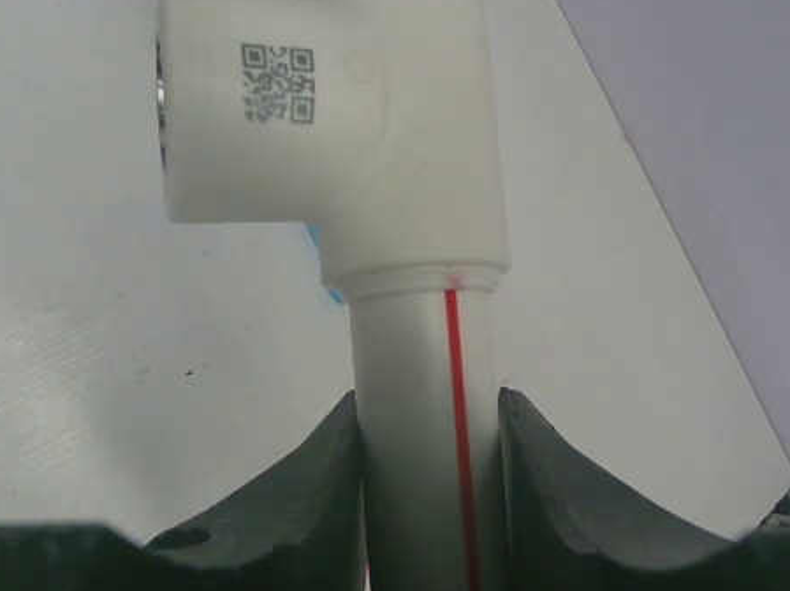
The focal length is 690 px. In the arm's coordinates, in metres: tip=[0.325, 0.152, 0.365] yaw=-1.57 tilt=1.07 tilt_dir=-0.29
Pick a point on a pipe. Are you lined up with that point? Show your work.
Pipe: pixel (409, 352)
Going straight down, the gripper lands at: (204, 407)
Gap right in the picture ≈ -0.023 m (measured in the arm's xy plane; from this camera angle, the point appears right of the landing spot)
Gap up in the picture ≈ 0.009 m
Picture right, in the arm's axes = (cos(yaw), sin(yaw)) = (cos(-1.57), sin(-1.57)) = (0.001, -1.000)
Picture up, in the arm's axes = (-sin(yaw), cos(yaw)) = (1.000, 0.001)
Move = gap right · picture right + gap up · picture up = -0.023 · (0.001, -1.000) + 0.009 · (1.000, 0.001) = (0.009, 0.023) m
Target = tip + move = (0.325, 0.152) + (0.009, 0.023) = (0.334, 0.175) m
Distance to move = √(0.009² + 0.023²) = 0.025 m
Lined up (within 0.02 m)? 0.025 ≥ 0.02, so no
